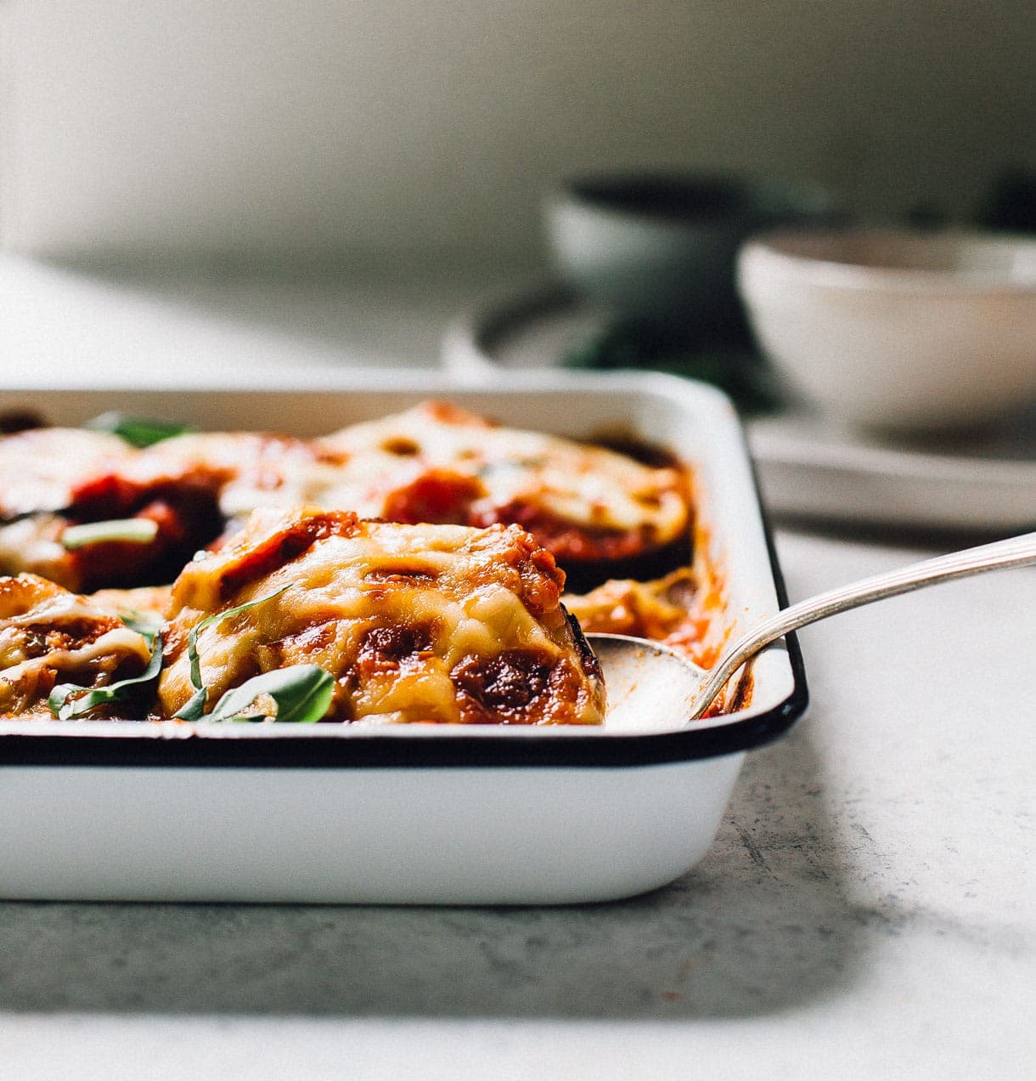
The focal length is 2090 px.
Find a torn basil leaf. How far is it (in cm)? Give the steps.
Location: (195, 660)
Endpoints: (175, 719), (281, 586)
Size in the image = √((281 − 175)² + (719 − 586)²) = 170 px
True size ≈ 3.8 cm
Distance = focal length × true size ÷ size in the image = 2090 × 3.8 ÷ 170 = 46.7 cm
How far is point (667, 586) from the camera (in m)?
0.583
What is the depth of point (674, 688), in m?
0.506
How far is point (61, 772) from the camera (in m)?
0.422
